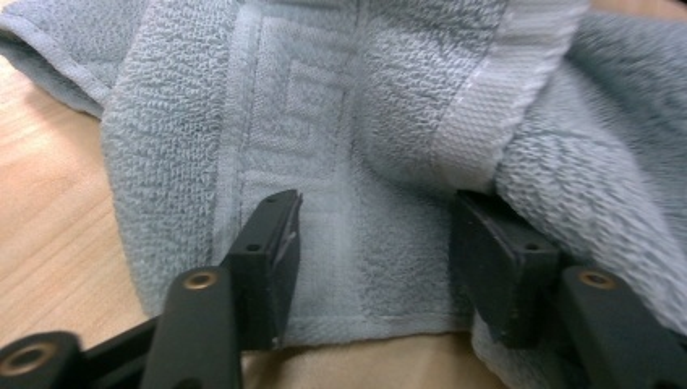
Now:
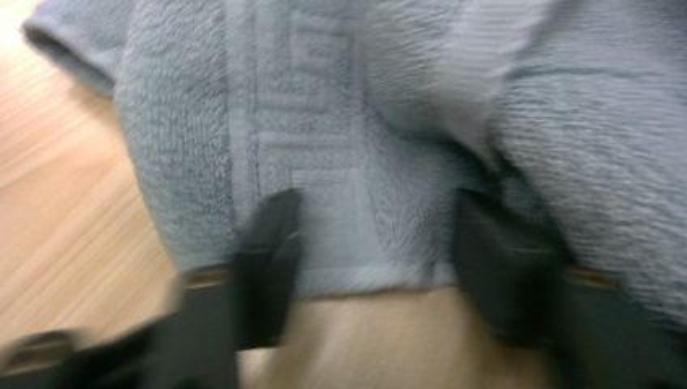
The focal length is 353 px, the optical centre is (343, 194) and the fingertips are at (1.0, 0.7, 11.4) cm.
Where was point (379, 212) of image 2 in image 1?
[358, 259]
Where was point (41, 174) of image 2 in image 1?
out of view
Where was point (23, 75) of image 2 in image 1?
out of view
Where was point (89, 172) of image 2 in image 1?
[49, 184]
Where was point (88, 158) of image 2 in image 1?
[47, 168]
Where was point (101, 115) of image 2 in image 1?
[63, 125]
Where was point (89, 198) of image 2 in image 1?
[49, 211]
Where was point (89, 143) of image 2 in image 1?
[49, 153]
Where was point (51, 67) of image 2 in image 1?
[6, 64]
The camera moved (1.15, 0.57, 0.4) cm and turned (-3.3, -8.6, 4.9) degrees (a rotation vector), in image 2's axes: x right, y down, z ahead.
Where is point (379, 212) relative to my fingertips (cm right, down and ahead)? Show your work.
Match in image 1: (358, 259)
Lens distortion: small
Without the rotation = (358, 259) rotated by (3.3, 8.6, -4.9) degrees = (416, 235)
Shift in x = 416 - 379 = 37 px
Pixels from centre = 416 - 343 = 73 px
Depth = (focal length * move right - pixels from centre * move ahead) / shift = (353 * 1.15 - 73 * 0.4) / 37 = (405.95 - 29.2) / 37 = 376.75 / 37 = 10.2 cm
Right of the camera = (x - centre x) * depth / focal length = (379 - 343) * 10.2 / 353 = 1.0 cm
Down from the camera = (y - centre y) * depth / focal length = (212 - 194) * 10.2 / 353 = 0.5 cm
From the fingertips = (right, down, depth) - fingertips = (1.0, 0.5, 10.2) - (1.0, 0.7, 11.4) = (0.0, -0.2, -1.2) cm
Is that point where the fingertips would close? yes
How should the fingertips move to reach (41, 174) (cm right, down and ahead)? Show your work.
Match in image 1: out of view, so can't triangulate
Depth by eye ~ 12.8 cm
Right of the camera ~ -11.1 cm
Down from the camera ~ -0.8 cm
From the fingertips = (right, down, depth) - fingertips = (-11.1, -0.8, 12.8) - (1.0, 0.7, 11.4) = (-12.1, -1.5, 1.4) cm
Is that point where the fingertips would close? no
